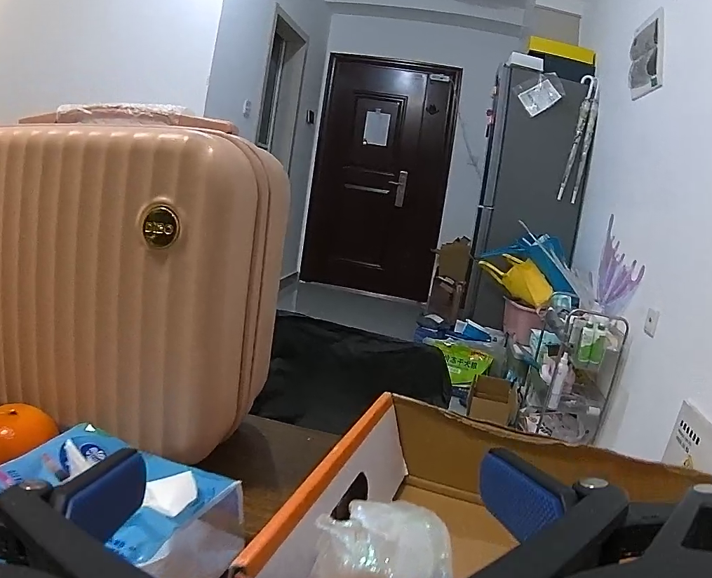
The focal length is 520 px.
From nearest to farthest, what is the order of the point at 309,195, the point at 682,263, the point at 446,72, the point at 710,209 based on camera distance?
the point at 710,209, the point at 682,263, the point at 446,72, the point at 309,195

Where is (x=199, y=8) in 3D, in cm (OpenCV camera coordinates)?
(-77.8, -147.8, 236.3)

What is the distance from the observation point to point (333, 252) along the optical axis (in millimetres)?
4759

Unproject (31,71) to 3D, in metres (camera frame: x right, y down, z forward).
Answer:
(-1.926, -1.374, 2.548)

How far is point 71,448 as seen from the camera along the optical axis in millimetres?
226

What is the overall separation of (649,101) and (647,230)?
551mm

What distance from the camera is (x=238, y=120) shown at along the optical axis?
2923mm

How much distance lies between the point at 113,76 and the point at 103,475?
2947 mm

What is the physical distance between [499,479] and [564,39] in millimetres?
3785

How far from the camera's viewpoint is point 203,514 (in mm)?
235

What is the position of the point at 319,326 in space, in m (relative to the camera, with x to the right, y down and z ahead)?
(-0.085, 0.086, 1.221)

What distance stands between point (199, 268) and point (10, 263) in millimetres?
154

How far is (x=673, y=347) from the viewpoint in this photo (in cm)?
138.5

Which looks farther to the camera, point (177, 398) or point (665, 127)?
point (665, 127)

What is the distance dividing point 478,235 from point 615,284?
997 millimetres

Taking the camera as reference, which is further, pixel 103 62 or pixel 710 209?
pixel 103 62

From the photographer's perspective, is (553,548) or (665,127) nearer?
(553,548)

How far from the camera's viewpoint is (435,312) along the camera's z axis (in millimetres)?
4075

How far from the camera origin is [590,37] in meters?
2.761

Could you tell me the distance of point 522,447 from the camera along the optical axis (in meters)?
0.364

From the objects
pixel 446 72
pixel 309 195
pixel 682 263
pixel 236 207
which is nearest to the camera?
pixel 236 207

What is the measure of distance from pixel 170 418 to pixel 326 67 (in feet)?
15.229

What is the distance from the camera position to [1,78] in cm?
258.8
